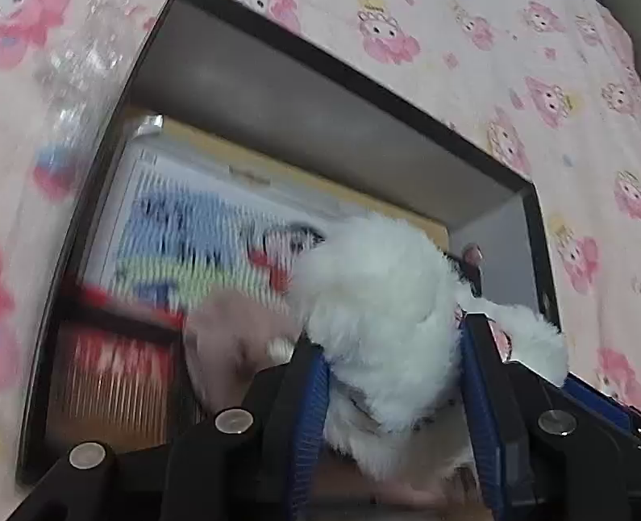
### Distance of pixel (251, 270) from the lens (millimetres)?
271 mm

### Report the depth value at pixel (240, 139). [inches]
12.8 in

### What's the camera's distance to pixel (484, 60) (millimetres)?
578 mm

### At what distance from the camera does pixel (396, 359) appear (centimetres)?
11.5 cm

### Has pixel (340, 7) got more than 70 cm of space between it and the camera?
no

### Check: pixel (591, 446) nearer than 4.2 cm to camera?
no

